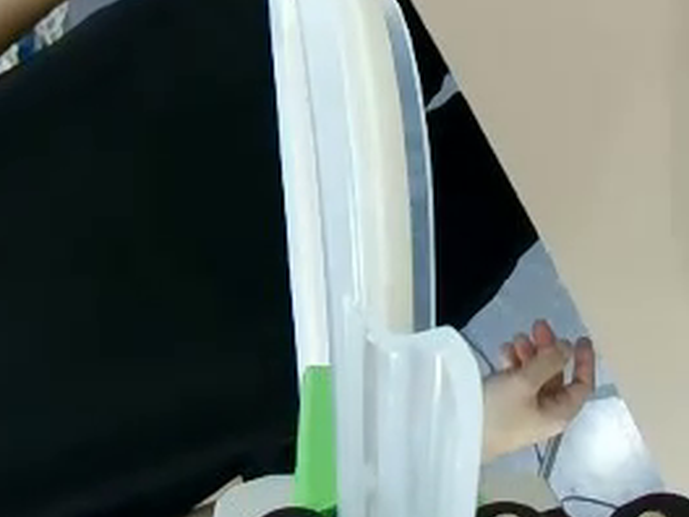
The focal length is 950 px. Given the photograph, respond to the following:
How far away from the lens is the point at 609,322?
1.729 ft

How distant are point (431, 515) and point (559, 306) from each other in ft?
5.46

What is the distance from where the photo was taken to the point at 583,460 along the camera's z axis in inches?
75.02

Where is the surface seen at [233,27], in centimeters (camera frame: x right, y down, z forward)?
(-7.5, -15.4, 61.9)

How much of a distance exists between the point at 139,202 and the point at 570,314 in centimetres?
129.6

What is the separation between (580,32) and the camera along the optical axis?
452mm

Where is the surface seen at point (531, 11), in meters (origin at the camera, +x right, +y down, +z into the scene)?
(0.096, -0.125, 0.467)

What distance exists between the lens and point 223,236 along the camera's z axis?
569 mm

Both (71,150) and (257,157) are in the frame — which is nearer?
(71,150)

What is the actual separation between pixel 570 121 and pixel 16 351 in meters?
0.32

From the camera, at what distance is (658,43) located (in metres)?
0.42

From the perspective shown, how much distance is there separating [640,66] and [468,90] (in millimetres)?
111

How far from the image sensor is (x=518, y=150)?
517 millimetres

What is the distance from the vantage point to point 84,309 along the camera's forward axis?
20.43 inches

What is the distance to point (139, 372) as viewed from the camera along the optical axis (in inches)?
20.77

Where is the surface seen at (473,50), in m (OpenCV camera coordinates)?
(0.071, -0.113, 0.506)

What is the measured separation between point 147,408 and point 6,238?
12.4 centimetres

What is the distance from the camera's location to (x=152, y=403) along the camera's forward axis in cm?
52.7

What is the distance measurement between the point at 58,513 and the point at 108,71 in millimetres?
269
